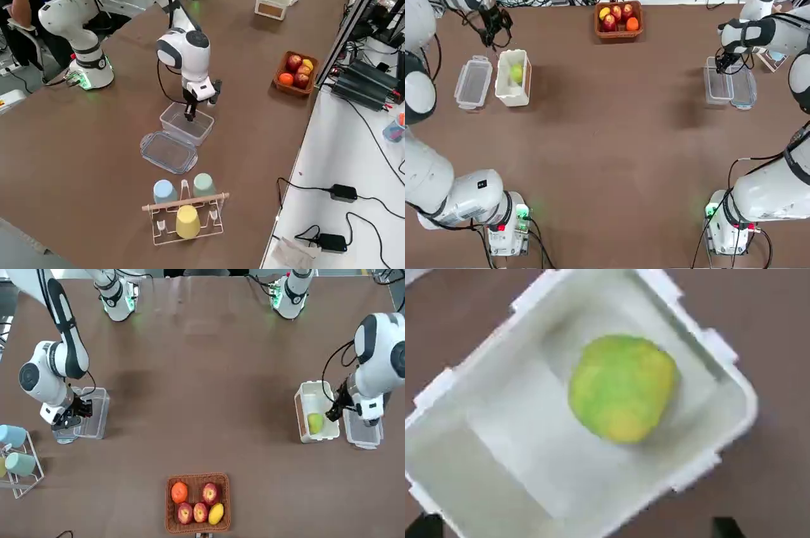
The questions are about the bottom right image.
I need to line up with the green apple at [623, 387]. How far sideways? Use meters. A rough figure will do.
Right 0.02 meters.
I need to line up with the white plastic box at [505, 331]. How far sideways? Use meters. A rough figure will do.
Left 0.06 meters.
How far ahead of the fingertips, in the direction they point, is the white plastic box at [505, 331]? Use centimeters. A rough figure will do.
14 centimeters.
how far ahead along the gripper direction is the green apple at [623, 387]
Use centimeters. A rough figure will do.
18 centimeters.
